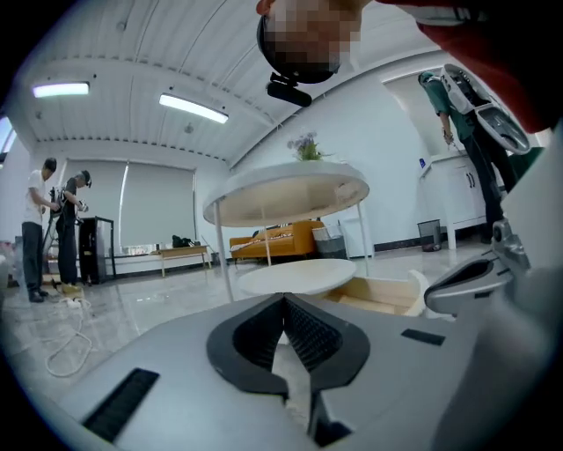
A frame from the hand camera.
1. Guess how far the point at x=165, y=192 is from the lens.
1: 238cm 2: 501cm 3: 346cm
1
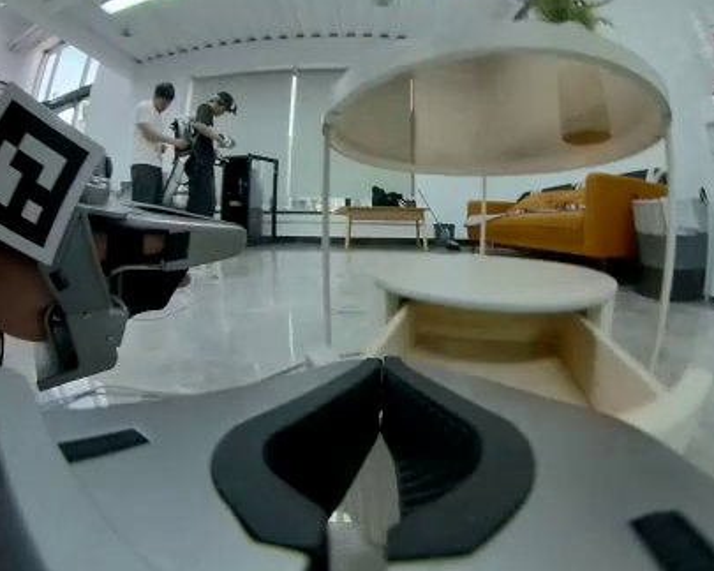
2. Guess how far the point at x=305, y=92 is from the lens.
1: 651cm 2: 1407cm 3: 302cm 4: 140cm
3
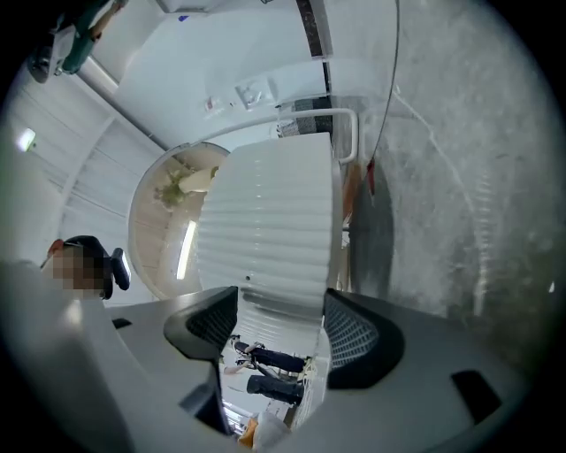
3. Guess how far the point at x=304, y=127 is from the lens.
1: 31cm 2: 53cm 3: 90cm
3
